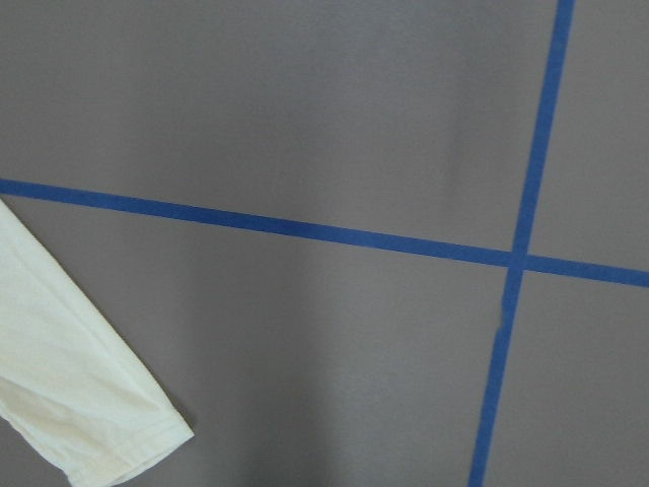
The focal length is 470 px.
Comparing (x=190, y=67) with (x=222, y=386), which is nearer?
(x=190, y=67)

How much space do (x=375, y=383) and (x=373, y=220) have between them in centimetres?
10.7

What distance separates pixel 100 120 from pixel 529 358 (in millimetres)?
312

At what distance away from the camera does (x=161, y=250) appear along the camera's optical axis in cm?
30.4

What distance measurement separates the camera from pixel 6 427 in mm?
327

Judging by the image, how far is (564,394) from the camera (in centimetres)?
30.2

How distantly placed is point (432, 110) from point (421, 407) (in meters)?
0.190

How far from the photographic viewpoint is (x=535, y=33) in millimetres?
276

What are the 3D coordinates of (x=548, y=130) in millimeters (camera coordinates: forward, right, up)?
(283, 134, 67)

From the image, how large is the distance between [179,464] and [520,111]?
0.320m

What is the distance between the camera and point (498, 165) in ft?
0.940

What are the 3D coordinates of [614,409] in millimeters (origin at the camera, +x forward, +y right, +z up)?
(301, 186, -108)

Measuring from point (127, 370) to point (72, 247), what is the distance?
90mm

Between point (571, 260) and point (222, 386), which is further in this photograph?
point (222, 386)

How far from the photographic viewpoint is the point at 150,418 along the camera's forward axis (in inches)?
12.45

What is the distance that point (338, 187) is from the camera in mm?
293

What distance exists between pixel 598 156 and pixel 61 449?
0.401 metres

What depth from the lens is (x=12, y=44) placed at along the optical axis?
29.3 cm

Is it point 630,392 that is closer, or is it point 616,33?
point 616,33

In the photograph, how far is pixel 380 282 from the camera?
29.9 cm

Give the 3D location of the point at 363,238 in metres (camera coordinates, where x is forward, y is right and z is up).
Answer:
(0.296, 0.024, 0.002)
